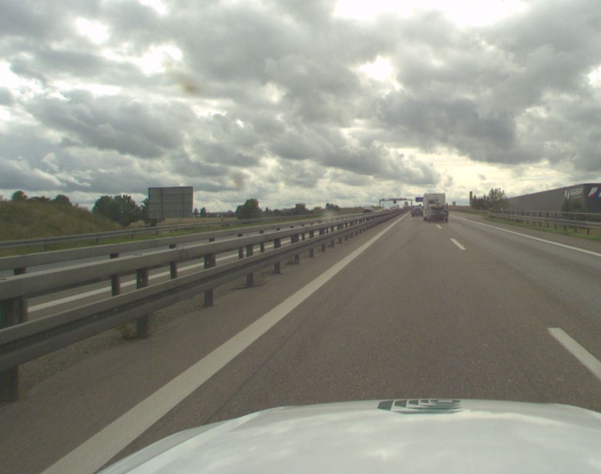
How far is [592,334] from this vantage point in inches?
210

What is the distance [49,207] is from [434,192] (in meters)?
36.5

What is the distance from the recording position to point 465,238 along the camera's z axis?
22.4 metres

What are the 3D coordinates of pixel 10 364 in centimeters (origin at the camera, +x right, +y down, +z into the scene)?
(-204, 91, 438)

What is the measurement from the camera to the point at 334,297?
28.9ft

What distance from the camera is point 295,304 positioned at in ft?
27.8

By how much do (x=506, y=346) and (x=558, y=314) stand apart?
192 cm

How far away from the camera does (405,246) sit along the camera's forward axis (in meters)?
19.3

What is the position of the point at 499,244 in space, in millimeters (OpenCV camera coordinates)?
(7880, 307, 18815)

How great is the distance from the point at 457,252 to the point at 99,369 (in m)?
12.3

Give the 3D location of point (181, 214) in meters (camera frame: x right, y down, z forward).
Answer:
(-9.97, -2.12, 48.88)

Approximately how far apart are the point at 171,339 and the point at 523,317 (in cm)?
443

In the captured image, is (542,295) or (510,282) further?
(510,282)

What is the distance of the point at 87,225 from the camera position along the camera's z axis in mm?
55055

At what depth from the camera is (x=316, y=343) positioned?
5838 millimetres

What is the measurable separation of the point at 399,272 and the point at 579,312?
5231 millimetres

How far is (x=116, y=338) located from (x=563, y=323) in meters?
5.46

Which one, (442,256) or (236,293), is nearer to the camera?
(236,293)

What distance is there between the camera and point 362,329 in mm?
6389

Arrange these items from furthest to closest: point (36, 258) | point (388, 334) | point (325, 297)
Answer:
point (325, 297) > point (36, 258) > point (388, 334)

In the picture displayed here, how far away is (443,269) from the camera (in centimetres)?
1188

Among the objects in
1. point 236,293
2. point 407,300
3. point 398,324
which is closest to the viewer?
point 398,324

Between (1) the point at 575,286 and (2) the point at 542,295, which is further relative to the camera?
(1) the point at 575,286
